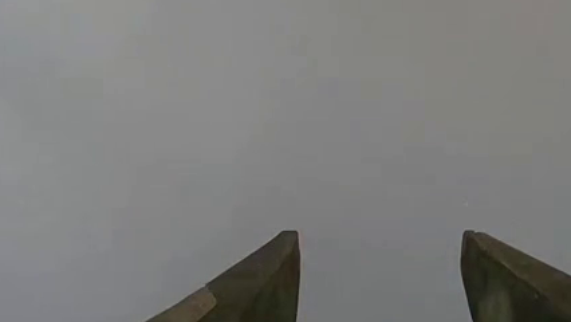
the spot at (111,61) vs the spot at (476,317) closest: spot at (476,317)
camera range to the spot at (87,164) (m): 0.21
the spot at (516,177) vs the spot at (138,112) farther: spot at (138,112)
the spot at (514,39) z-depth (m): 0.20
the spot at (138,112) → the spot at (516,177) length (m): 0.17
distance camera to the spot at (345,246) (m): 0.18
